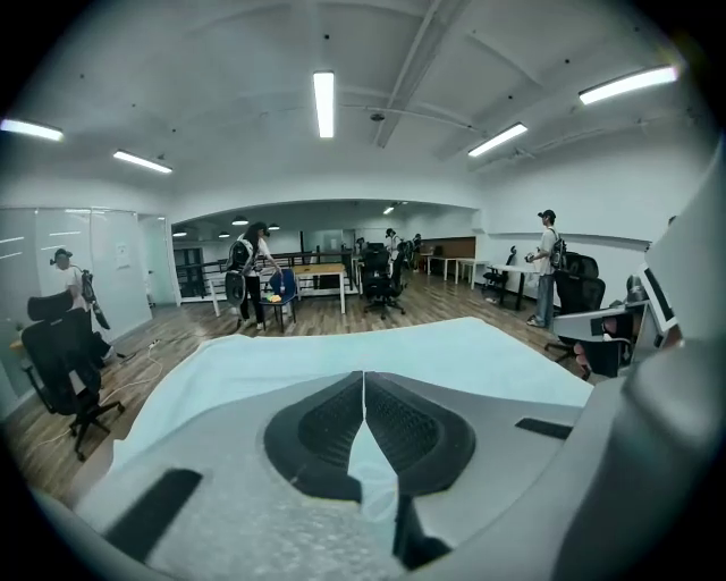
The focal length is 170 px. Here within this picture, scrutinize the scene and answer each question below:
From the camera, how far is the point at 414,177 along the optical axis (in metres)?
3.44

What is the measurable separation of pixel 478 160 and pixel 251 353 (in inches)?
205.67

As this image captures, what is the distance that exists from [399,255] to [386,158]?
8.200 feet

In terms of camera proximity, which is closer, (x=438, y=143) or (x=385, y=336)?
(x=385, y=336)

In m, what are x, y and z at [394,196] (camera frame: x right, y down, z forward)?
(0.696, -2.027, 3.519)

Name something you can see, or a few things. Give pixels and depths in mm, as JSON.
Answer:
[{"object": "cloth", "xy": [339, 345], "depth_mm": 547}]

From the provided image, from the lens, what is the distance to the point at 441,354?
0.49 metres

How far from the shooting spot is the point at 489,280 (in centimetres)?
393.3

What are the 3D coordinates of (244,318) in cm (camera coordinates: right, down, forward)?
(-186.0, 48.2, 235.6)

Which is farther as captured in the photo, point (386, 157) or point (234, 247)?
point (386, 157)

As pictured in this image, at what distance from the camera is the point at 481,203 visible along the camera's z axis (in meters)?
3.79

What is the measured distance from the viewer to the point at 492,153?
8.593 ft

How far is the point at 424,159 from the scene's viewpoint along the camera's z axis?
333.0 centimetres

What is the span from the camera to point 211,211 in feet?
9.65

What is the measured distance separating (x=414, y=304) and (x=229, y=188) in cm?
462.2

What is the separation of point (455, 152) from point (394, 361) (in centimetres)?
436.3

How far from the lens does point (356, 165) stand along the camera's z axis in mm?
3205

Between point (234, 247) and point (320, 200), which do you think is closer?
point (234, 247)
